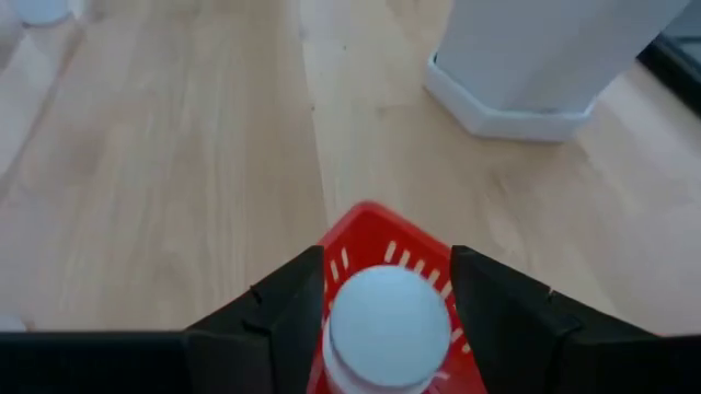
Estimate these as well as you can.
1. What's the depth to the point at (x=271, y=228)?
Its depth is about 0.204 m.
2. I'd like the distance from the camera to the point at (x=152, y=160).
0.230 m.
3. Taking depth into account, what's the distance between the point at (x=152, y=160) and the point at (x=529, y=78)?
Around 0.241 m.
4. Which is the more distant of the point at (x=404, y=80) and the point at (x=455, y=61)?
Looks like the point at (x=404, y=80).
